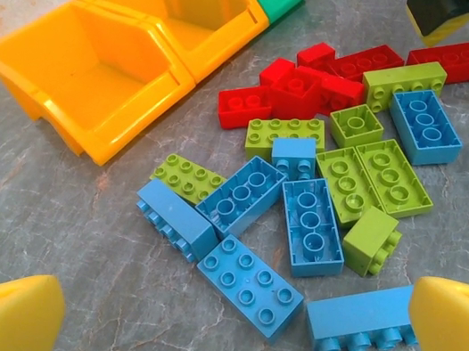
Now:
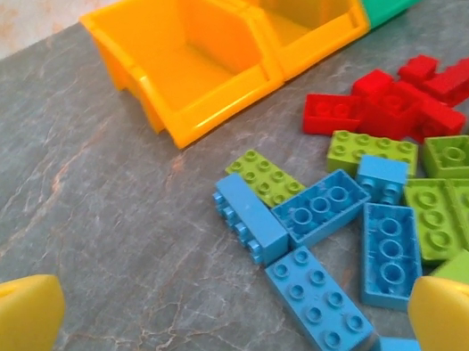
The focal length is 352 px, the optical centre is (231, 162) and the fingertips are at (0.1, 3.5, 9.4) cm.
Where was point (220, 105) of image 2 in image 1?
[134, 117]
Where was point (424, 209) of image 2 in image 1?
[338, 178]
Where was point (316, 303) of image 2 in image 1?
[248, 285]
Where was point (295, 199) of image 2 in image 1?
[217, 191]
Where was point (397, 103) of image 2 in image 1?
[299, 85]
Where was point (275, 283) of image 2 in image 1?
[208, 276]
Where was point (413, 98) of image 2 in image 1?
[313, 78]
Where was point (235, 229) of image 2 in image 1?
[163, 232]
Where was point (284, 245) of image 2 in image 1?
[214, 238]
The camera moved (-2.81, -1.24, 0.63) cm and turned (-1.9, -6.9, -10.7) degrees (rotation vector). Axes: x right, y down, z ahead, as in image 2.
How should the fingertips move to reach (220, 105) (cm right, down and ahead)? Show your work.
In image 1: (134, 117)
Lens distortion: small
With the camera's turn undone = (134, 117) rotated by (1.9, 6.9, 10.7) degrees = (189, 93)
Shift in x = 189 - 220 = -31 px
Pixels from centre = 189 - 231 = -42 px
Depth = (focal length * move right - pixels from centre * move ahead) / shift = (352 * (-2.81) - (-42) * 0.63) / (-31) = (-989.12 - (-26.46)) / (-31) = -962.66 / (-31) = 31.1 cm
Right of the camera = (x - centre x) * depth / focal length = (220 - 231) * 31.1 / 352 = -1.0 cm
Down from the camera = (y - centre y) * depth / focal length = (105 - 162) * 31.1 / 352 = -5.0 cm
Offset = (right, down, depth) - fingertips = (-1.0, -5.0, 31.1) - (0.1, 3.5, 9.4) = (-1.1, -8.5, 21.7) cm
If I closed now, would that point be between the fingertips? no
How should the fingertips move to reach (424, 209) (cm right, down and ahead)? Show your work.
In image 1: (338, 178)
Lens distortion: small
With the camera's turn undone = (338, 178) rotated by (1.9, 6.9, 10.7) degrees = (382, 191)
Shift in x = 382 - 424 = -42 px
Pixels from centre = 382 - 231 = 151 px
Depth = (focal length * move right - pixels from centre * move ahead) / shift = (352 * (-2.81) - 151 * 0.63) / (-42) = (-989.12 - 95.13) / (-42) = -1084.25 / (-42) = 25.8 cm
Right of the camera ≈ 14.4 cm
Down from the camera ≈ 3.5 cm
Offset = (right, down, depth) - fingertips = (14.4, 3.5, 25.8) - (0.1, 3.5, 9.4) = (14.3, 0.0, 16.4) cm
If I closed now, would that point be between the fingertips? no
